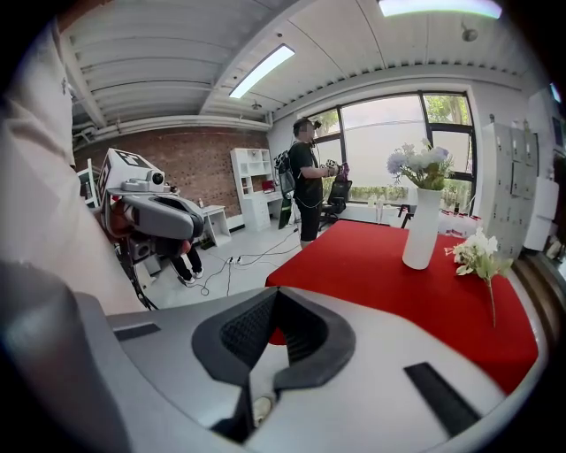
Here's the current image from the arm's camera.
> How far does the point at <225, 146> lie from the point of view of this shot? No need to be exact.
about 2.8 meters
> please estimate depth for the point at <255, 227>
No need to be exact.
about 3.0 meters
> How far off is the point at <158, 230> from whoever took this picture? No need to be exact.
about 0.1 meters
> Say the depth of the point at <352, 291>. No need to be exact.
about 0.3 meters
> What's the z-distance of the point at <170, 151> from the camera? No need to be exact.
about 2.0 meters
